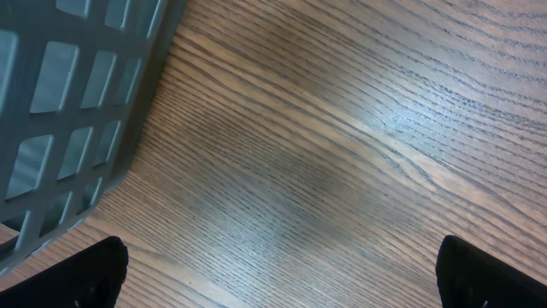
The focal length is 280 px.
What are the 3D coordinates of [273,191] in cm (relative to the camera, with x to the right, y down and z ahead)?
(-0.1, 2.5, 19.6)

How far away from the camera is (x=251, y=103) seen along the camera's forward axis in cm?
18.8

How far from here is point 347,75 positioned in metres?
0.175

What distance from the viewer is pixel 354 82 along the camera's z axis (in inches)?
6.89

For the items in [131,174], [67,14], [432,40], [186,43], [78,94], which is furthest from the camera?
[131,174]

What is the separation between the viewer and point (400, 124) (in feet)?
0.574

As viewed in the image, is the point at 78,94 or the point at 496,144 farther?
the point at 496,144

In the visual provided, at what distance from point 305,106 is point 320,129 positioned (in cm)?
1.8

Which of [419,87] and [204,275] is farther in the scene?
[204,275]

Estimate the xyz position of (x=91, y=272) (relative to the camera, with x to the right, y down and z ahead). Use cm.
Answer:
(-4.9, 3.1, 7.3)

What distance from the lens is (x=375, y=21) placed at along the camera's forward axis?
0.549ft

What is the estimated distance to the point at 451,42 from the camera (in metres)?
0.163

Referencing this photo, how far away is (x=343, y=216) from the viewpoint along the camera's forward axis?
191 mm

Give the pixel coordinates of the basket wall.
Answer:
(77, 103)

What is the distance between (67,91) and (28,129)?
20mm

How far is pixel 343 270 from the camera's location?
7.79 inches

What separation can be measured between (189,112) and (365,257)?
16.0 cm
